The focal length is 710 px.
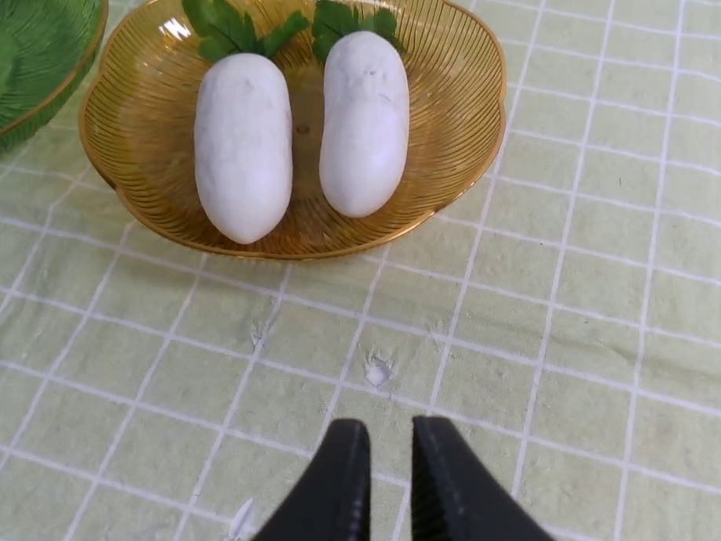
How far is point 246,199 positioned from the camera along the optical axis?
37.6cm

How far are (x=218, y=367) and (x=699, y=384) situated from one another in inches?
9.64

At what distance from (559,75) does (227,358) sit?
28.9 centimetres

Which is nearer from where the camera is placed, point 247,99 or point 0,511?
point 0,511

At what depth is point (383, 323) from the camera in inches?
14.91

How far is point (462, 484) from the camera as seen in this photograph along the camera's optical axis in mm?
90

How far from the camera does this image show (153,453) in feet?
1.126

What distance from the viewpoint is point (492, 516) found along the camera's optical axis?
8.3 centimetres

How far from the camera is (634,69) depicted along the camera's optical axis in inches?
18.82

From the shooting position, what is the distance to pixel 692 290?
387 mm

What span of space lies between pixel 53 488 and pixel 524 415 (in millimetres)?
228

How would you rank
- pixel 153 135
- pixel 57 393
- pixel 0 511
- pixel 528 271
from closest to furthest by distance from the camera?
pixel 0 511
pixel 57 393
pixel 528 271
pixel 153 135

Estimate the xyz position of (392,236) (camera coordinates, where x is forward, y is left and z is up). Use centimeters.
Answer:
(36.3, -1.6, 1.8)

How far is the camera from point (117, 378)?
0.364 m

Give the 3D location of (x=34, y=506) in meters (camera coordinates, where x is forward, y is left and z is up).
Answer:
(0.329, 0.151, -0.110)

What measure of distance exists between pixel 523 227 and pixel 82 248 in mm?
252

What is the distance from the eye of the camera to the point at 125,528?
32.3cm

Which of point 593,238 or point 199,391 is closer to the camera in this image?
point 199,391

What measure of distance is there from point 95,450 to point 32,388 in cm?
5.0

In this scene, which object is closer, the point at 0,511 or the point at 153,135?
the point at 0,511

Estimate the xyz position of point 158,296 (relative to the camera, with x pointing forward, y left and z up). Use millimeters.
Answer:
(389, 110, -14)

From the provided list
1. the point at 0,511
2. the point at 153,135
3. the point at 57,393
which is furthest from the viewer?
the point at 153,135

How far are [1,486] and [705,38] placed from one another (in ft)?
1.667
